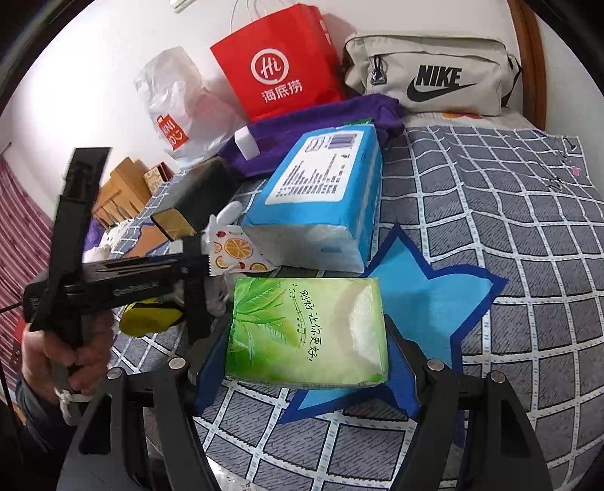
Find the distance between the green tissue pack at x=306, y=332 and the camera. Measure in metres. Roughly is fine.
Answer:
0.10
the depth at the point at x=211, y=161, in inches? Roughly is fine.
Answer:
12
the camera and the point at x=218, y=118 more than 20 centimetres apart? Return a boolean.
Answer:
true
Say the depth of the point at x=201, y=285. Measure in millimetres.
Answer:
178
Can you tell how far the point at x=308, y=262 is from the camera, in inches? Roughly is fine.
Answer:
7
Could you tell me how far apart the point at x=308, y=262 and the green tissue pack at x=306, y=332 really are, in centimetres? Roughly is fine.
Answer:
10
